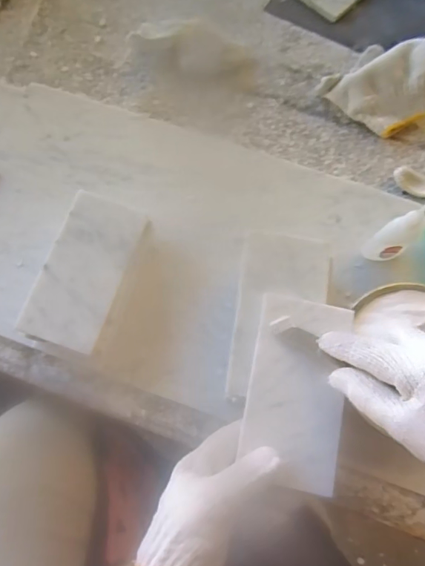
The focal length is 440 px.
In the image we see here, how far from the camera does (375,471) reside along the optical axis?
0.424m

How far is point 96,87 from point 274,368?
42.1cm

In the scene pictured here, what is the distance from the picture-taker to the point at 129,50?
592 millimetres

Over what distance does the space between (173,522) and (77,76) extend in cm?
52.5

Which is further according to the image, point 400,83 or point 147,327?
point 400,83

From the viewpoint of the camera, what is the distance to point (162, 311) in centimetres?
46.8

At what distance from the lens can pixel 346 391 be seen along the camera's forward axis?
33.3 cm

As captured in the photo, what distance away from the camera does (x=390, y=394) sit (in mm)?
300

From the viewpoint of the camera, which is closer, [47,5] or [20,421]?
[20,421]

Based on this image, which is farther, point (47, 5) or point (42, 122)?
point (47, 5)

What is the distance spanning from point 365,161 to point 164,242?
26.0 cm

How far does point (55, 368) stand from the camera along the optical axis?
0.455 metres

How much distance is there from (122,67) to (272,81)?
191 millimetres

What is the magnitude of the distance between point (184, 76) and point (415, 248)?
1.155ft

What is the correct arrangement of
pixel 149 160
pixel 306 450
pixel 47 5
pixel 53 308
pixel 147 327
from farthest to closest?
pixel 47 5
pixel 149 160
pixel 147 327
pixel 53 308
pixel 306 450

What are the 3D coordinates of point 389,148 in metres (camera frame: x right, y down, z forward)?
(0.211, -0.159, 0.555)

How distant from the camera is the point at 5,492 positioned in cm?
43.6

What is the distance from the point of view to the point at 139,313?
46.4cm

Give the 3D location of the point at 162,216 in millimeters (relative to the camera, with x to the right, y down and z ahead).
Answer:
(-57, -74, 503)

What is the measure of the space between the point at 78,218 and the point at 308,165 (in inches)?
10.83

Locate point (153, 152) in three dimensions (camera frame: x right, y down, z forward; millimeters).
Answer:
(-71, -154, 532)

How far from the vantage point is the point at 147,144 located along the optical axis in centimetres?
53.4

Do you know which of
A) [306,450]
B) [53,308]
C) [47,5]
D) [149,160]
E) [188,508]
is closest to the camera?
[188,508]
